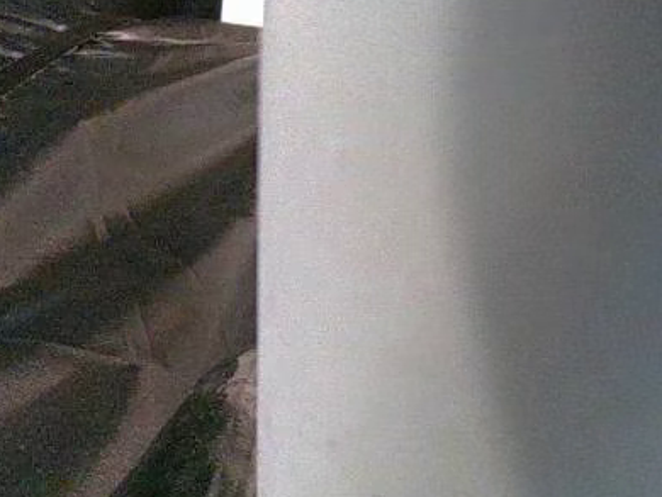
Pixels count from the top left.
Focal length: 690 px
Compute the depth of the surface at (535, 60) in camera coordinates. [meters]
0.049 m
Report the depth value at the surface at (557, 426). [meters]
0.054 m
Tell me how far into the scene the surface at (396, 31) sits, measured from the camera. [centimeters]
5.2 cm
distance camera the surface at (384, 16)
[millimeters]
52 mm
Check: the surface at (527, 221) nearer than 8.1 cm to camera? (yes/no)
yes
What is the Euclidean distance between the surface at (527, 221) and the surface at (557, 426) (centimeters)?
1.7 cm
